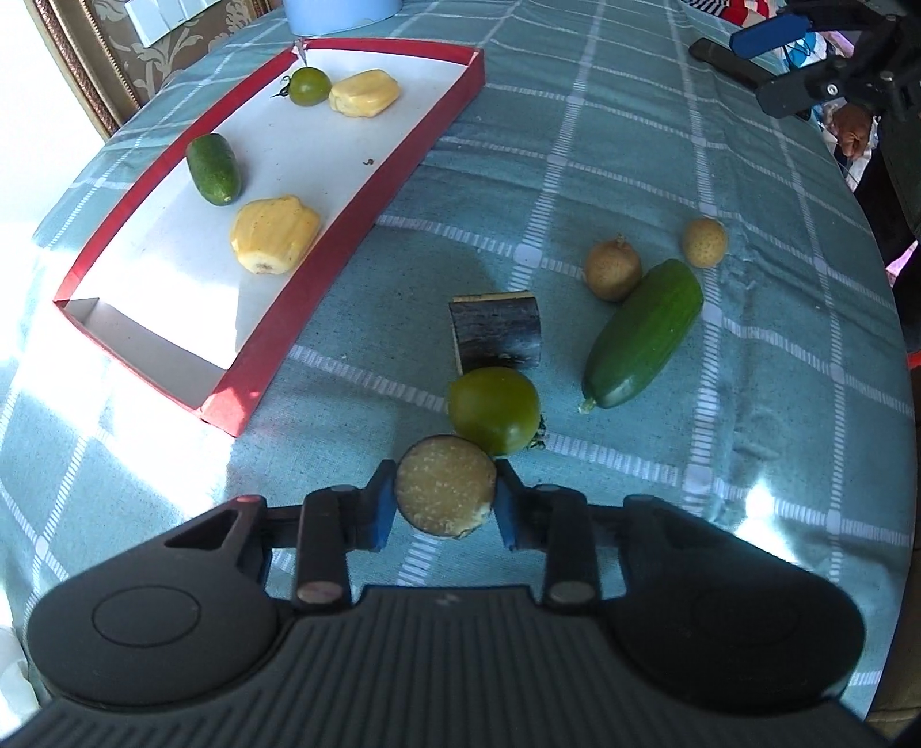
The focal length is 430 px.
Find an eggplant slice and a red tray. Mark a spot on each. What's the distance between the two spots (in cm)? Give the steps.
Eggplant slice: at (444, 493), depth ≈ 13.1 cm
Red tray: at (368, 190), depth ≈ 20.5 cm
Gap across the image ≈ 13.5 cm
Depth gap = 20.5 - 13.1 = 7.4 cm
Distance = √(gap across the image² + depth gap²) = √(13.5² + 7.4²) = 15.4 cm
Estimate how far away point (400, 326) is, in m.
0.20
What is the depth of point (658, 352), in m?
0.17
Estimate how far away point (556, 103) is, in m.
0.28
